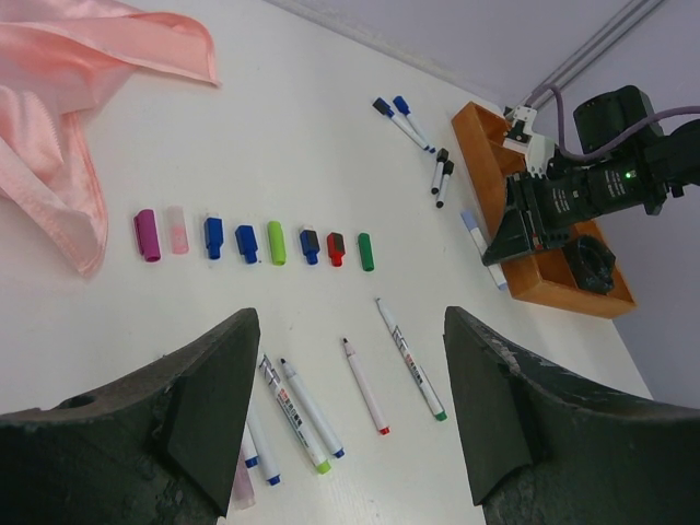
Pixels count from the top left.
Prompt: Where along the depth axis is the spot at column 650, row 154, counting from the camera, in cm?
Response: 40.7 centimeters.

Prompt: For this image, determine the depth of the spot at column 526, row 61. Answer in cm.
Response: 83.6 centimeters.

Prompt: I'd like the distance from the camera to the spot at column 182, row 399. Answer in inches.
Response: 3.2 inches.

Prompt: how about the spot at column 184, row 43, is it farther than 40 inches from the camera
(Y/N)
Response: N.

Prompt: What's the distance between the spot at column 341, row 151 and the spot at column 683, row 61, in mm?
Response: 634 millimeters.

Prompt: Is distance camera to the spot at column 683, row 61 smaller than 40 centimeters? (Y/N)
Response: N.

